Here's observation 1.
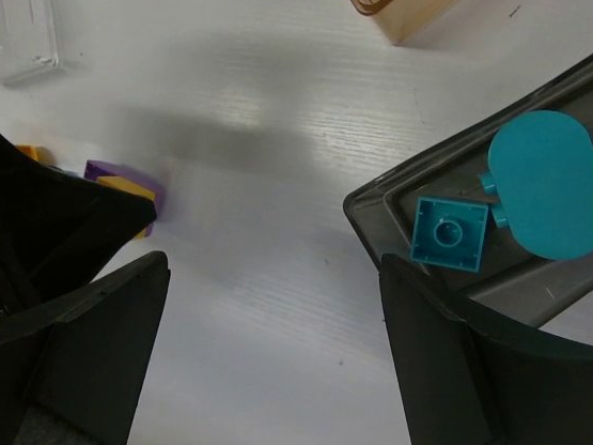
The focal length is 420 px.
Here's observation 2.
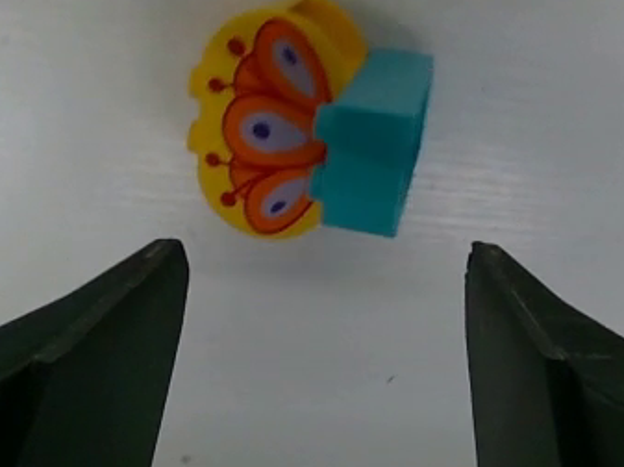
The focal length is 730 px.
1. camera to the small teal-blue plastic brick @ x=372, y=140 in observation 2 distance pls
I'd say 6.6 inches.
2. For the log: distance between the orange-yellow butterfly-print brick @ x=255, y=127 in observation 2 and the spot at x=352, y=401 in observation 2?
Roughly 5.3 inches.
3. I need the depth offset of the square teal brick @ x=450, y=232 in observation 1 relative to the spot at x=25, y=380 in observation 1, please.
5.2 inches more distance.
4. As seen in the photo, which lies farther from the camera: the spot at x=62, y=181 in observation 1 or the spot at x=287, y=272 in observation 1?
The spot at x=287, y=272 in observation 1, I'd say.
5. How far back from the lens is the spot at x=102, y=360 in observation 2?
Estimated at 4.1 inches.
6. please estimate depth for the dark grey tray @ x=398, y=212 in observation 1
It's roughly 9.0 inches from the lens.
